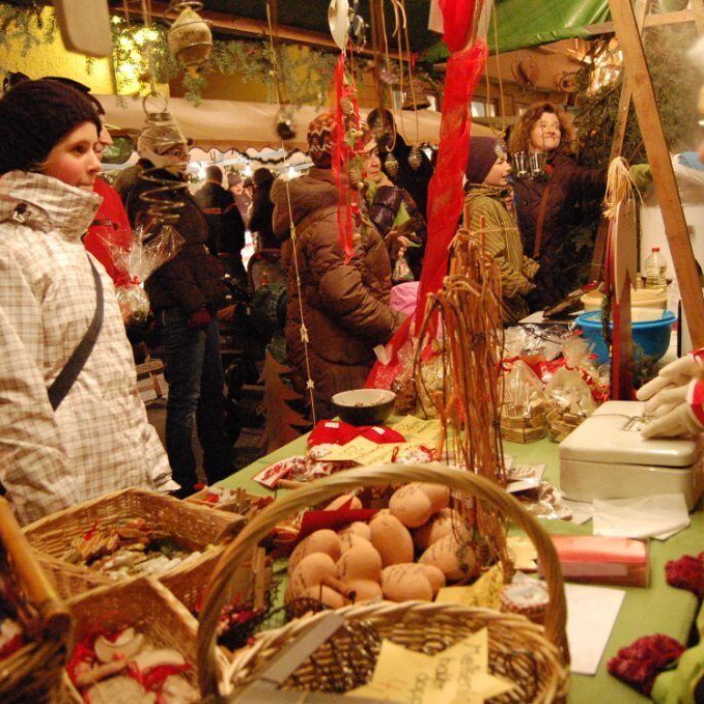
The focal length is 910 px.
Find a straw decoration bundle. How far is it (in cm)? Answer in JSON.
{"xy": [471, 376], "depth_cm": 135.4}
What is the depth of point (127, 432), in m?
1.619
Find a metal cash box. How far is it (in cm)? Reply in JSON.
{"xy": [626, 458], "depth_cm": 148.5}
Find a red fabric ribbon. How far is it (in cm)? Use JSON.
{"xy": [445, 181], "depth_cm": 190.9}
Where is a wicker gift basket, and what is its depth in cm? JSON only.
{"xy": [152, 512], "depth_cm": 150.3}
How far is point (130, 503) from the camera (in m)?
1.512
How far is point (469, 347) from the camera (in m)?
1.343
